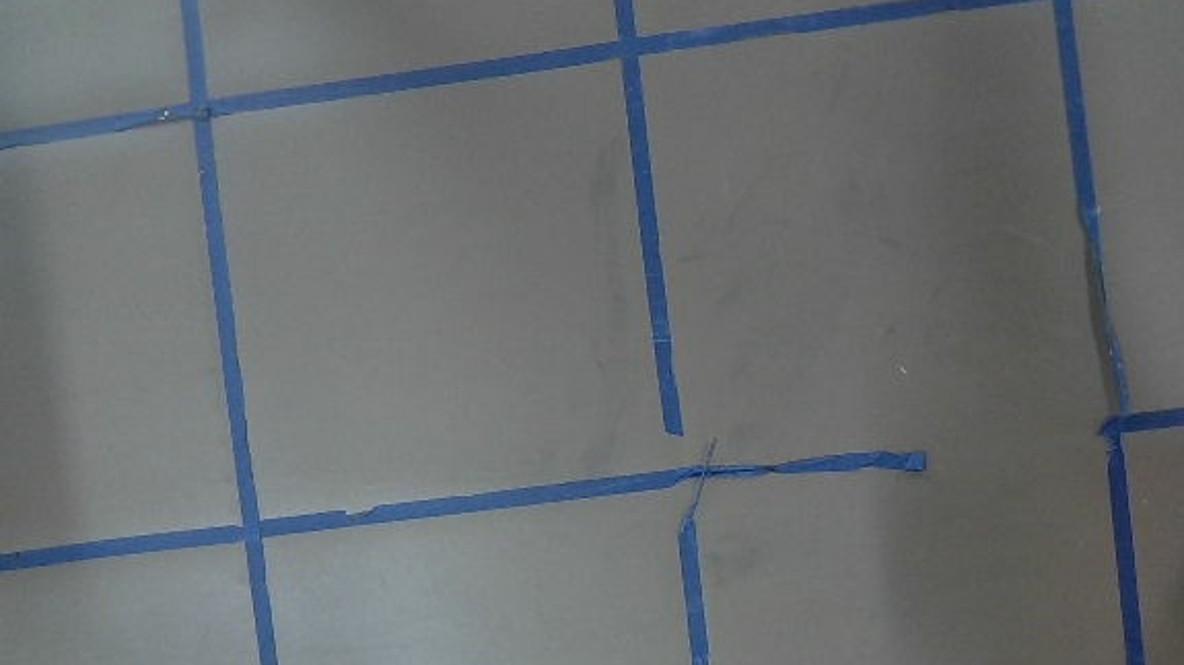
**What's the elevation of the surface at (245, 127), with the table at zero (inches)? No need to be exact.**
~0 in.

